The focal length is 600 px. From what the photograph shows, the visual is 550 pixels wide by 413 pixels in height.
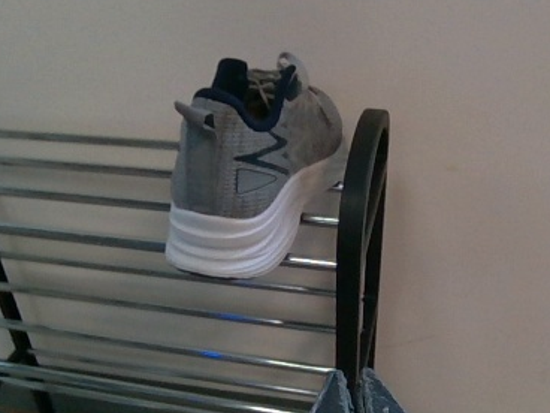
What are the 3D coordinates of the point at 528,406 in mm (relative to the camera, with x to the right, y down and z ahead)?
(320, 252, 717)

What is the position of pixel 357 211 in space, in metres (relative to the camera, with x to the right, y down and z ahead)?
(0.055, 0.004, 0.393)

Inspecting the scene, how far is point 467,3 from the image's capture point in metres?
0.501

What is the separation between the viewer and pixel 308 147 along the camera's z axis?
438 mm

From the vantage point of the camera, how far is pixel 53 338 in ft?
2.702

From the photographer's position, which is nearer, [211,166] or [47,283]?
[211,166]

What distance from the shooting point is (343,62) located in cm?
54.5

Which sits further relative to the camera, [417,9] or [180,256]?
[417,9]

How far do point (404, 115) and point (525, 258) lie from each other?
0.666ft

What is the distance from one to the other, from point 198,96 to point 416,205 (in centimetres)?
31.9

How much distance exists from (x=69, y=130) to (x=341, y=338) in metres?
0.385

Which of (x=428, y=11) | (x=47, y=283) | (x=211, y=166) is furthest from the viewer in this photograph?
(x=47, y=283)

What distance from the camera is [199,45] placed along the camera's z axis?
0.566 metres

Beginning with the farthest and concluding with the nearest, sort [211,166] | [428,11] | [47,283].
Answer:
[47,283] > [428,11] > [211,166]

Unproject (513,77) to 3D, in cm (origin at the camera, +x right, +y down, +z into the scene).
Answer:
(21.0, -11.3, 52.3)

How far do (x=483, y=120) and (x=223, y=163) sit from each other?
0.298 metres

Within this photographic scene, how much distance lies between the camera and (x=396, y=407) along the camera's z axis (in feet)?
0.275

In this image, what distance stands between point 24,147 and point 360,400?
2.154 ft

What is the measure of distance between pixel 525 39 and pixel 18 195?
52.9 cm

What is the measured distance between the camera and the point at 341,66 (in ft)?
1.795

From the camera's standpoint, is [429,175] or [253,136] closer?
[253,136]

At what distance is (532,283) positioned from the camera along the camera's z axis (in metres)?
0.621

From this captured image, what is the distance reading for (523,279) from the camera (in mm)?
619
